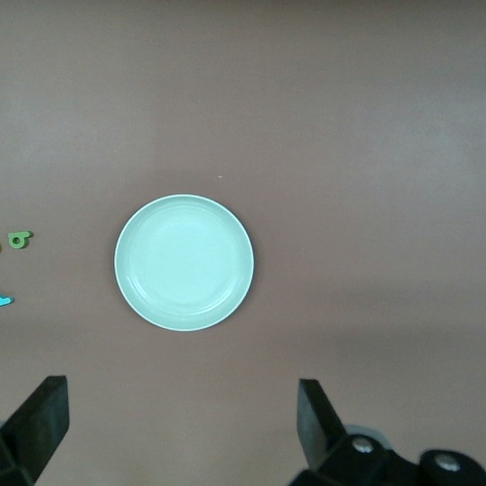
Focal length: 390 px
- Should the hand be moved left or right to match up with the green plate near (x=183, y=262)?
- Left
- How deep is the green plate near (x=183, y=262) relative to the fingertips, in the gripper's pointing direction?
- Around 417mm
